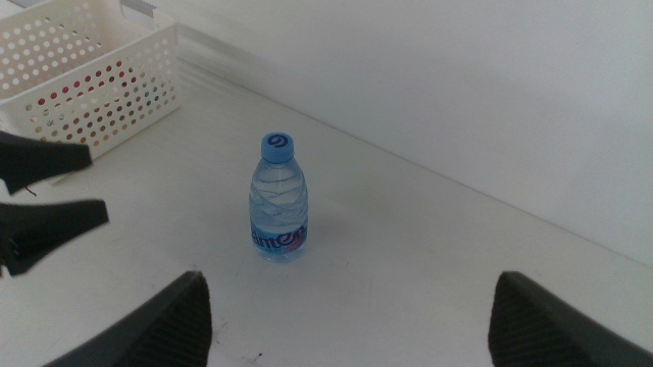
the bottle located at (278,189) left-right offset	left: 55 mm
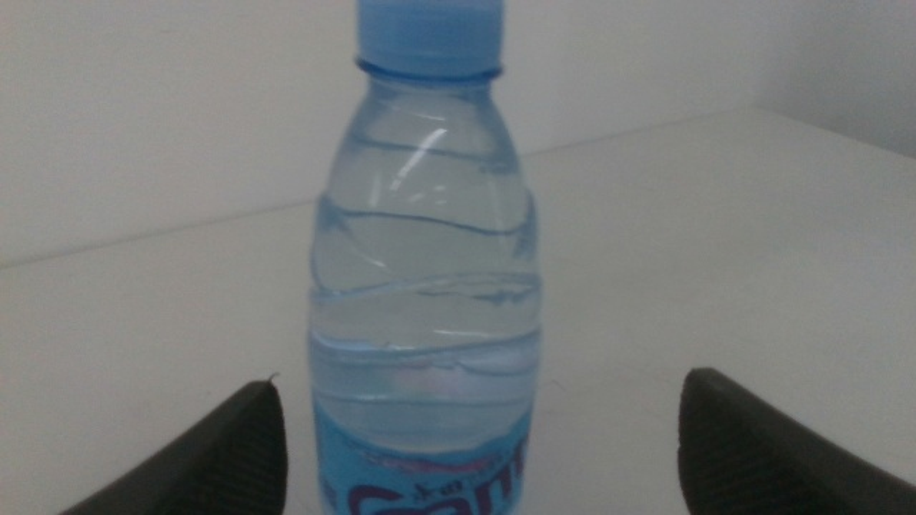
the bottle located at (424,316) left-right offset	left: 21 mm
